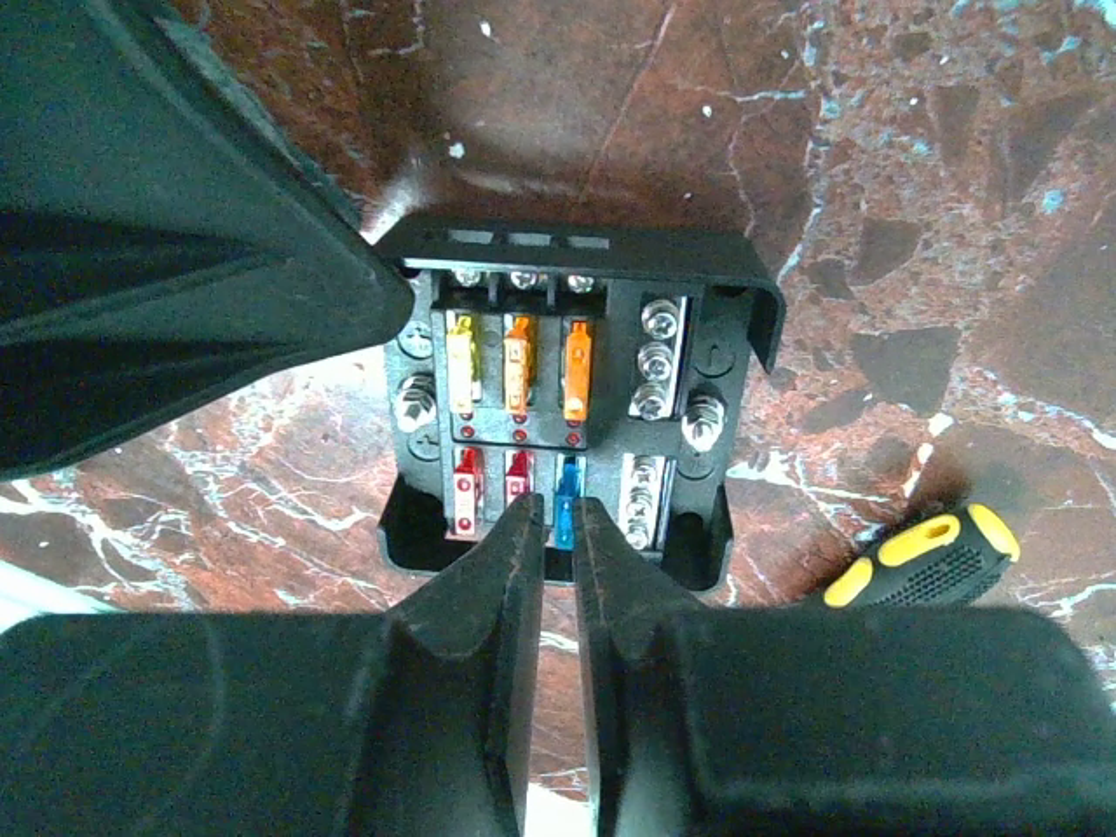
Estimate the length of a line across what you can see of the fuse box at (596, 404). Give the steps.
True size ≈ 8.6 cm
Edges: (388, 391), (738, 414)
Apparent size = √((738 − 388)² + (414 − 391)²) = 351 px
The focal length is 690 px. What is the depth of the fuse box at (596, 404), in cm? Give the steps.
Distance from the camera = focal length × true size ÷ apparent size = 690 × 8.6 ÷ 351 = 16.9 cm
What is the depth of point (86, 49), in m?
0.075
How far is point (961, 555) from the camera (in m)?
0.176
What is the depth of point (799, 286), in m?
0.163
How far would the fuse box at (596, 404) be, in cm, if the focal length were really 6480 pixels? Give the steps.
Distance from the camera = focal length × true size ÷ apparent size = 6480 × 8.6 ÷ 351 = 158.8 cm
